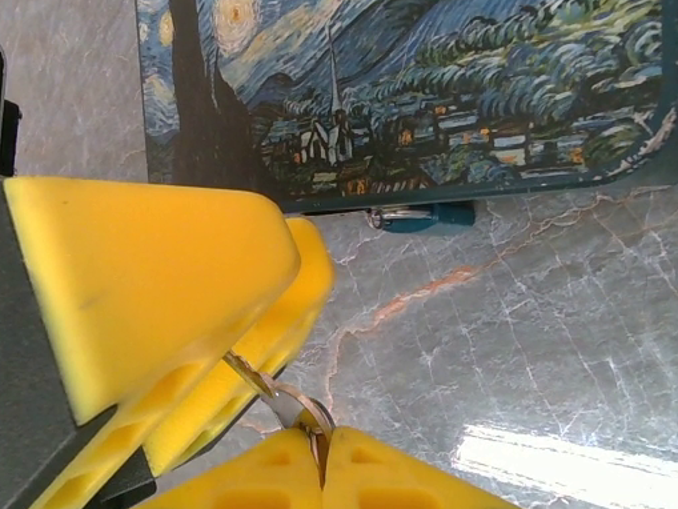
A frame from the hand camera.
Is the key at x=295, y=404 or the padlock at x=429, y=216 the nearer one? key
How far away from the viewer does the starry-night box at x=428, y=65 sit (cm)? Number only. 11.5
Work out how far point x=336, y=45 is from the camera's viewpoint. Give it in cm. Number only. 13.2
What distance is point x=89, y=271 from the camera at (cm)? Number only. 6.7
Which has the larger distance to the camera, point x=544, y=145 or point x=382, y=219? point x=382, y=219
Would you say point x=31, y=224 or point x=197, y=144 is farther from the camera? point x=197, y=144
